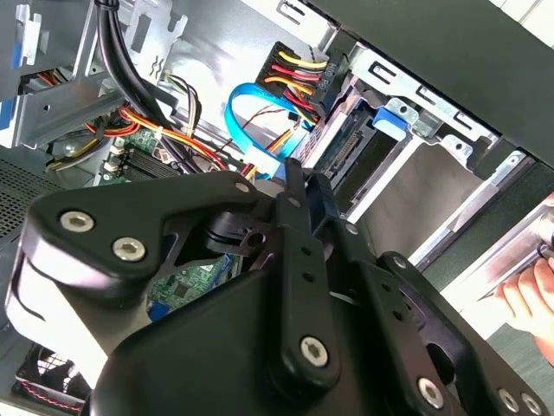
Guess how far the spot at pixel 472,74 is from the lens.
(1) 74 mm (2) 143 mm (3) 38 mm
(2)
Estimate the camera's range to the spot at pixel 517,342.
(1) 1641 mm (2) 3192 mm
(1)
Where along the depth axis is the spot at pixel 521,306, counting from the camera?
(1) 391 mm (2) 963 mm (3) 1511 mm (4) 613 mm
(1)
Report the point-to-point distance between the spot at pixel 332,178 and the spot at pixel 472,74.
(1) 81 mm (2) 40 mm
(1)
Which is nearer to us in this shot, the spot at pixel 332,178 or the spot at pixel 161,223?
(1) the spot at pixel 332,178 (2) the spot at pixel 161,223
(2)
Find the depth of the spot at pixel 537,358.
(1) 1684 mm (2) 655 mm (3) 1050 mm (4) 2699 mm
(1)
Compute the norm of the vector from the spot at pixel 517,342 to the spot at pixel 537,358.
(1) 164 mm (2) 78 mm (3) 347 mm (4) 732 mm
(1)
